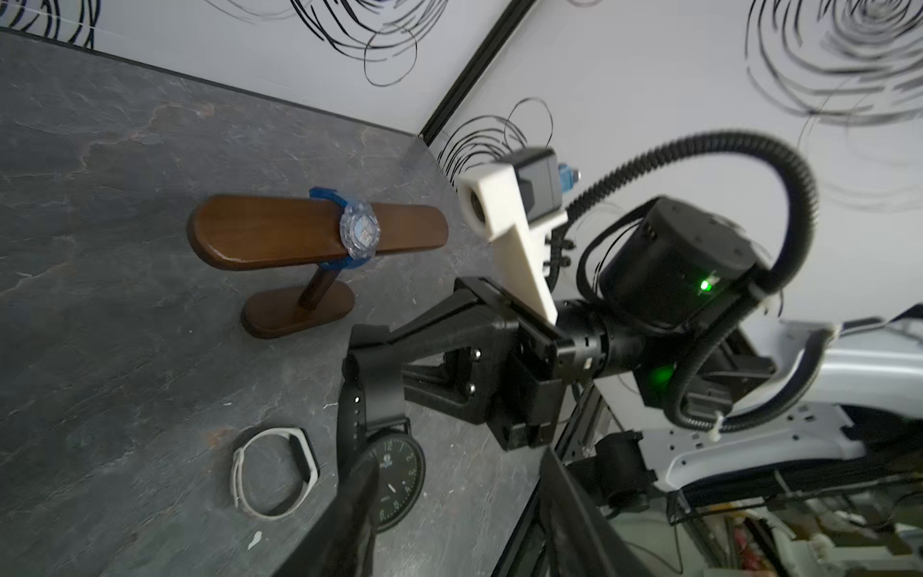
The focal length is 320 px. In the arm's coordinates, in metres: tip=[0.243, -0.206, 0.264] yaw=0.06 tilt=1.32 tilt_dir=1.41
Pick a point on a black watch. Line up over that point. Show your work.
Black watch: at (373, 423)
Going straight down, the gripper lands at: (233, 564)
Gap right in the picture ~ -0.004 m
Gap up in the picture ~ 0.031 m
Picture right, in the arm's axes = (cos(yaw), sin(yaw)) = (cos(0.06), sin(0.06)) = (0.998, 0.060)
Picture up, in the arm's axes = (-sin(yaw), cos(yaw)) = (-0.060, 0.998)
Move = gap right * picture right + gap up * picture up = -0.004 * (0.998, 0.060) + 0.031 * (-0.060, 0.998) = (-0.006, 0.031) m
New position = tip + move = (0.243, -0.206) + (-0.006, 0.031) = (0.237, -0.175) m
Length of the move = sqrt((-0.006)**2 + 0.031**2) = 0.032 m
Lined up before the move (within 0.02 m)? 0.032 >= 0.02, so no
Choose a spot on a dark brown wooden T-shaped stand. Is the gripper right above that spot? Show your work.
Dark brown wooden T-shaped stand: at (248, 233)
Going straight down, the gripper lands at: (233, 564)
Gap right in the picture ~ -0.091 m (as if seen from straight overhead; perspective puts the point's pixel right of the landing spot)
Gap up in the picture ~ 0.144 m
Picture right, in the arm's axes = (cos(yaw), sin(yaw)) = (cos(0.06), sin(0.06)) = (0.998, 0.060)
Picture up, in the arm's axes = (-sin(yaw), cos(yaw)) = (-0.060, 0.998)
Move = gap right * picture right + gap up * picture up = -0.091 * (0.998, 0.060) + 0.144 * (-0.060, 0.998) = (-0.099, 0.138) m
New position = tip + move = (0.243, -0.206) + (-0.099, 0.138) = (0.144, -0.068) m
Length of the move = sqrt((-0.099)**2 + 0.138**2) = 0.170 m
Lined up (within 0.02 m)? 0.170 >= 0.02, so no
